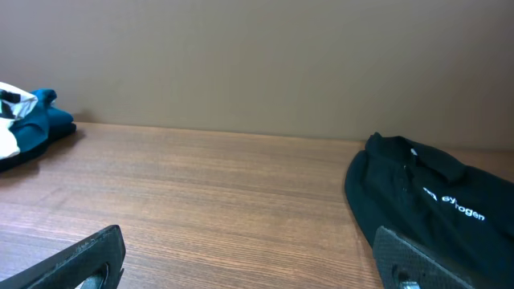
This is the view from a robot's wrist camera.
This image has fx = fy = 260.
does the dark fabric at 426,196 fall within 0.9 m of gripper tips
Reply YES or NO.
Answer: YES
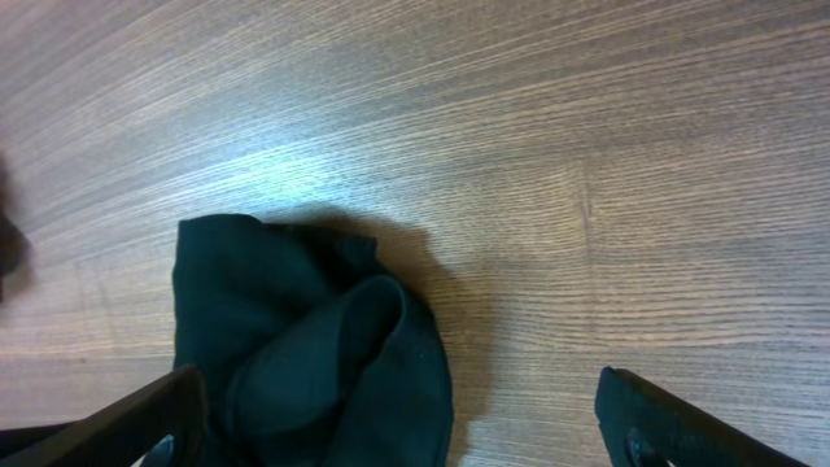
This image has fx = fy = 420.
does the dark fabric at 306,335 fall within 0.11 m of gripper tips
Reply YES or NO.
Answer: NO
